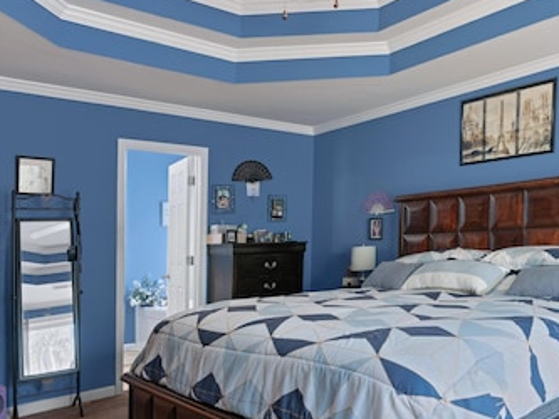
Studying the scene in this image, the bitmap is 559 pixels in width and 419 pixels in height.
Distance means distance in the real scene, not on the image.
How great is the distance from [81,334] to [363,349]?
3.51 metres

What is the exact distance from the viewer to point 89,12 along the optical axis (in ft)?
12.7

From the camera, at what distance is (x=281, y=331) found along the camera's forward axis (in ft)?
7.26

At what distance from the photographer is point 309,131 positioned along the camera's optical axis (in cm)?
604

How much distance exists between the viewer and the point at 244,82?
4.46 m

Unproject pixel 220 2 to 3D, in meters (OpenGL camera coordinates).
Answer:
(-0.39, 1.50, -4.07)

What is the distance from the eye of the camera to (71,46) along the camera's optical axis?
12.5 ft

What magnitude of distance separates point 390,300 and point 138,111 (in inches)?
123

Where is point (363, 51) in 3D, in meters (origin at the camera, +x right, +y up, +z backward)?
(0.68, 1.25, -4.20)

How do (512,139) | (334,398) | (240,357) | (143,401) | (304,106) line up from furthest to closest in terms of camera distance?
(304,106) > (512,139) > (143,401) > (240,357) > (334,398)

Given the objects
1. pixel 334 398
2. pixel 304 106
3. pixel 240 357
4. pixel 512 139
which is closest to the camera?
pixel 334 398

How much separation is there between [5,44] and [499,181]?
11.6ft

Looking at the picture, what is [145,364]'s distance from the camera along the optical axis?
9.86 ft

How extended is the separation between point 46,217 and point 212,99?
1.66 m

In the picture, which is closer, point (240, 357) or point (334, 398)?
point (334, 398)

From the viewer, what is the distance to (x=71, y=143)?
4.80 meters

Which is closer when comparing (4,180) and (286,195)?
(4,180)

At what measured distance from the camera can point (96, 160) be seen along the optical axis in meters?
4.88

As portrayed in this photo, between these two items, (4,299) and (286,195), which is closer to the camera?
(4,299)

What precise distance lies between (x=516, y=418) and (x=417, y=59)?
9.54 ft

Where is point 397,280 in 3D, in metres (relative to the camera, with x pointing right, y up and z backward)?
(0.86, -0.52, -3.78)

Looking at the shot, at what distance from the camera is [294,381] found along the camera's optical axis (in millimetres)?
1941

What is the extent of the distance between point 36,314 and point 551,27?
4.24 meters
